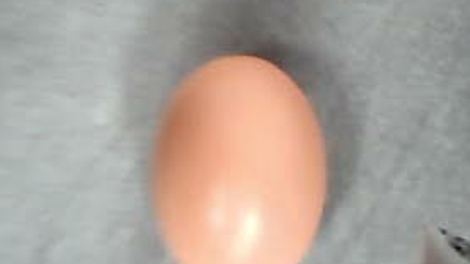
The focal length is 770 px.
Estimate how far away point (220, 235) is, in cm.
17.8
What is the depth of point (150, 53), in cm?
22.0
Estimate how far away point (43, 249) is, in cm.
21.5
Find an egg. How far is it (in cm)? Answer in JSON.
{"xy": [239, 174], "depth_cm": 17.6}
